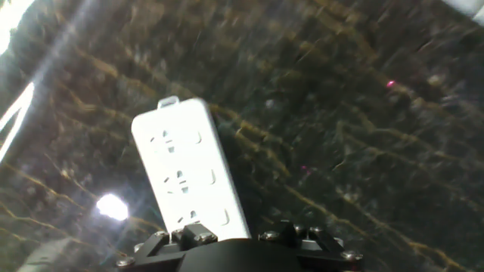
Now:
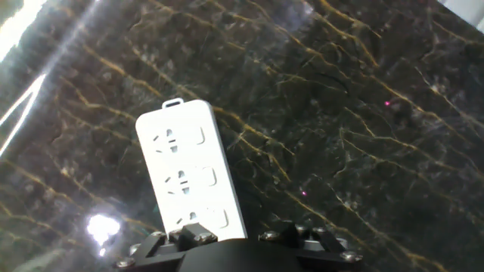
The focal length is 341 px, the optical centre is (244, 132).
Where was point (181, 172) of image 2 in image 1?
[179, 172]
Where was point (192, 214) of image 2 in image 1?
[192, 212]
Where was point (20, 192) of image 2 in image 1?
[22, 194]
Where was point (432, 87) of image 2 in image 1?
[431, 77]
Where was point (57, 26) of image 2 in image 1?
[48, 30]
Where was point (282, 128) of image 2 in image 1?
[279, 123]
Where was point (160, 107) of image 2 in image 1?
[156, 107]
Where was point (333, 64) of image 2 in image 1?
[329, 58]
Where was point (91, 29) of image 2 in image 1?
[82, 31]
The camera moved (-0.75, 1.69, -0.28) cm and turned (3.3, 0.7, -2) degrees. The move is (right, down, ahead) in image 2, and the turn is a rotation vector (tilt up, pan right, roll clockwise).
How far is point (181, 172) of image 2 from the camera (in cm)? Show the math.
In image 1: (179, 172)
Lens distortion: small
Corrected for the turn = (179, 172) rotated by (-3.3, -0.7, 2) degrees = (172, 190)
Shift in y = 190 - 172 = 18 px
Pixels from centre = 190 - 132 = 58 px
Depth = (focal length * move down - pixels from centre * move ahead) / shift = (341 * 1.69 - 58 * (-0.28)) / 18 = (576.29 - (-16.24)) / 18 = 592.53 / 18 = 32.9 cm
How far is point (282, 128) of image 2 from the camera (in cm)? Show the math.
In image 1: (279, 123)
Lens distortion: small
Corrected for the turn = (279, 123) rotated by (-3.3, -0.7, 2) degrees = (275, 144)
Shift in y = 144 - 128 = 16 px
Pixels from centre = 144 - 132 = 12 px
Depth = (focal length * move down - pixels from centre * move ahead) / shift = (341 * 1.69 - 12 * (-0.28)) / 16 = (576.29 - (-3.36)) / 16 = 579.65 / 16 = 36.2 cm
